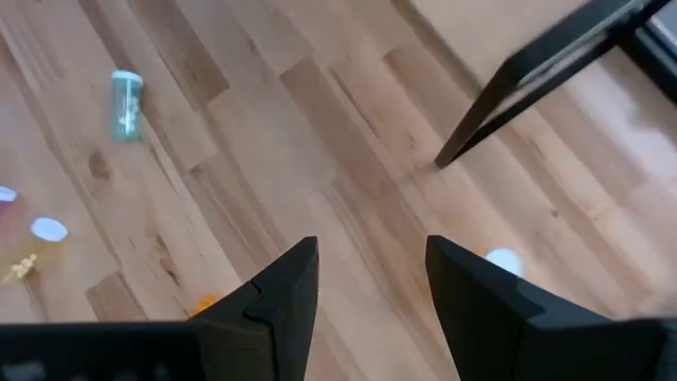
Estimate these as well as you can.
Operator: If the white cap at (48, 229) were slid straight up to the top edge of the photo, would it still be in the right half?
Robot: No.
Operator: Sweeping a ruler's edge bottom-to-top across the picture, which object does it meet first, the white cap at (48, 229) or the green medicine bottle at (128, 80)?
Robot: The white cap.
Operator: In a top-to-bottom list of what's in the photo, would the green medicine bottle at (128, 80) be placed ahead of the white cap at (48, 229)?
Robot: Yes.
